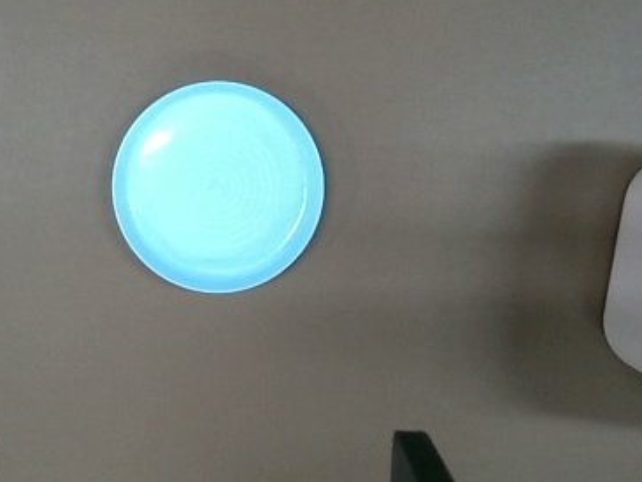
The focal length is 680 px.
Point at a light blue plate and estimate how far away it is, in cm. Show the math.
Pixel: (218, 183)
Edges: (113, 187), (323, 187)
Size in pixels = 323 − 113 = 210 px
Actual size ≈ 18.5 cm
Distance from the camera = focal length × actual size ÷ size in pixels = 680 × 18.5 ÷ 210 = 59.9 cm
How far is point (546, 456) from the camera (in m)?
0.634
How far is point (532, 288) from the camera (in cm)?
62.3
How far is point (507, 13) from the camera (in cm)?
60.7
